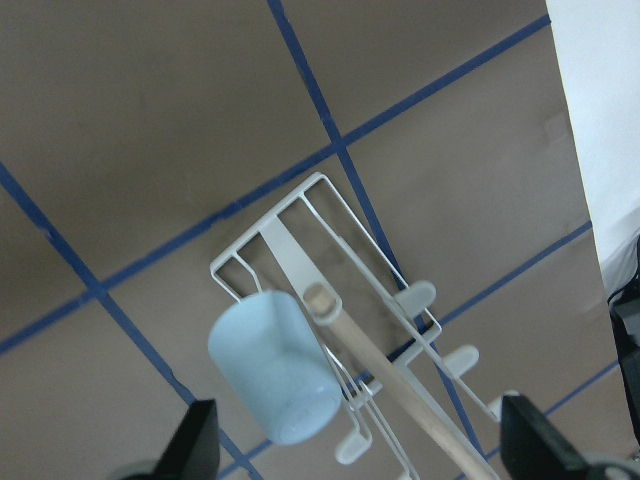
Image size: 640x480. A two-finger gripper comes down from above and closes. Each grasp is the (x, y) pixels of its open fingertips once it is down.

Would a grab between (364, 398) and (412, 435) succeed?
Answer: No

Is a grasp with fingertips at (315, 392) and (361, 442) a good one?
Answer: Yes

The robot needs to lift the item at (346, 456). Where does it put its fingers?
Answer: [[302, 428], [377, 418]]

